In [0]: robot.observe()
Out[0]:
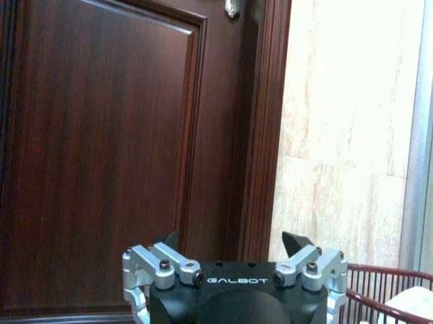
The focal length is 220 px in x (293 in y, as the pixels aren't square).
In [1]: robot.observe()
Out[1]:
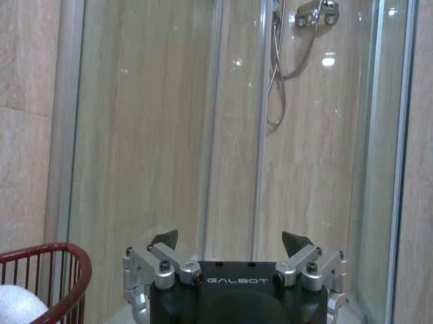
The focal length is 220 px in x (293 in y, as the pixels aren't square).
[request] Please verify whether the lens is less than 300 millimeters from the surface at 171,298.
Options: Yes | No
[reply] Yes
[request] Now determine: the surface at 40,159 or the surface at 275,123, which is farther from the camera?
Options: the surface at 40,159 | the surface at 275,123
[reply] the surface at 275,123
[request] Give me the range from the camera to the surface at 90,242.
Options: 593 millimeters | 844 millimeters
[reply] 593 millimeters
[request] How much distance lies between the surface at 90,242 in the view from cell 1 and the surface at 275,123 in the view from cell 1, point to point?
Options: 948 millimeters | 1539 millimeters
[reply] 948 millimeters
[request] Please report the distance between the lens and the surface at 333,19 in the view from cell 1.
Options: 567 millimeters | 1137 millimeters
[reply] 1137 millimeters
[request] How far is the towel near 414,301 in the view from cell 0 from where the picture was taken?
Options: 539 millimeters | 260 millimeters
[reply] 539 millimeters
